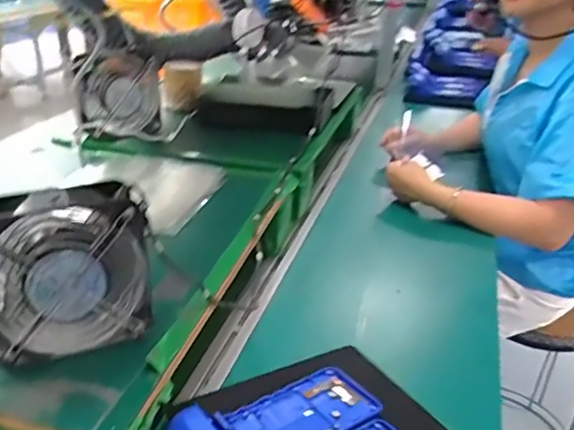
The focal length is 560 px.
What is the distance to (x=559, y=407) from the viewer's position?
67.10 inches

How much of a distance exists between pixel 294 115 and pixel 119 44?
0.386 metres

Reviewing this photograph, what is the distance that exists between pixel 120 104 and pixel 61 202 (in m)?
0.681

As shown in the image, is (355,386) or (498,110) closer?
(355,386)

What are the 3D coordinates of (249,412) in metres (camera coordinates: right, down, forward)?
(-0.040, 0.208, 0.573)

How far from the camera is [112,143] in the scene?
107.6cm

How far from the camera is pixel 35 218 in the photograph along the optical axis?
44.9cm

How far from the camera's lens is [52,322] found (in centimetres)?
48.8

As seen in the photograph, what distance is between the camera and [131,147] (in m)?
1.071

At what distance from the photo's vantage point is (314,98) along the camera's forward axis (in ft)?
3.794

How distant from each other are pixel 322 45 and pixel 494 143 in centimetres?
109.3

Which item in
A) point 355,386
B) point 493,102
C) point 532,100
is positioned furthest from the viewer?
point 493,102

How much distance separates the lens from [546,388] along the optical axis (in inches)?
66.87

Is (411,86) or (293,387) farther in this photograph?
(411,86)

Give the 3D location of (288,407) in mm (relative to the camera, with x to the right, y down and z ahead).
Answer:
(1, 206, 589)

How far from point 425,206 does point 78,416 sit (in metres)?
0.851

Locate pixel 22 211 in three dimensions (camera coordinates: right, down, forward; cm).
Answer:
(-22.4, -0.4, 45.7)

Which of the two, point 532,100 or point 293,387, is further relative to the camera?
point 532,100

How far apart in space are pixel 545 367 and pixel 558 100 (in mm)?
942

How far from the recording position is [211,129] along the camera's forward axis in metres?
1.331

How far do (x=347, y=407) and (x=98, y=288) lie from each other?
293 millimetres

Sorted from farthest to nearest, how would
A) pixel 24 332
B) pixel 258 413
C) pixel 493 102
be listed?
1. pixel 493 102
2. pixel 258 413
3. pixel 24 332

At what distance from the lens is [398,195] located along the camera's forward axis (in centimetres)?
115.0
